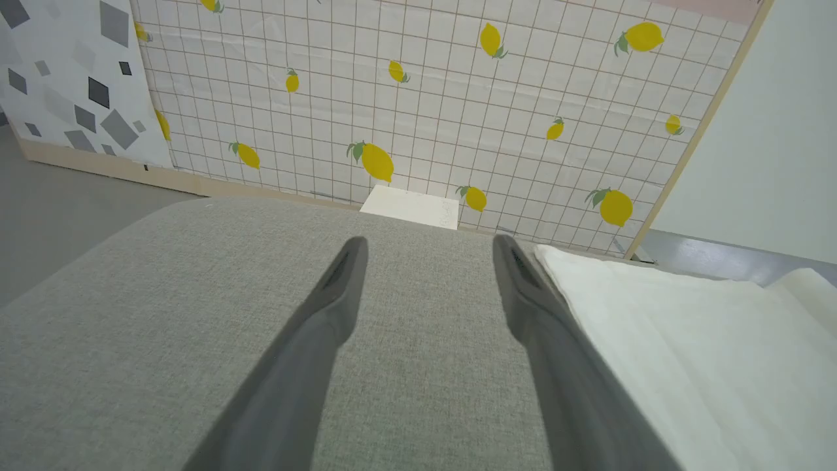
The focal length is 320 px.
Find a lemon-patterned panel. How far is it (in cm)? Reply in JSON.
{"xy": [424, 98], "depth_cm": 72.2}
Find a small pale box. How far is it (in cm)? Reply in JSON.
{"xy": [412, 205], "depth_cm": 79.1}
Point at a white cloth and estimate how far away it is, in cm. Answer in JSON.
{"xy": [687, 347], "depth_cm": 20.8}
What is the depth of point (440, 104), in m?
0.725
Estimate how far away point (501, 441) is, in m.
0.146
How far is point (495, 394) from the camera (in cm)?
16.6
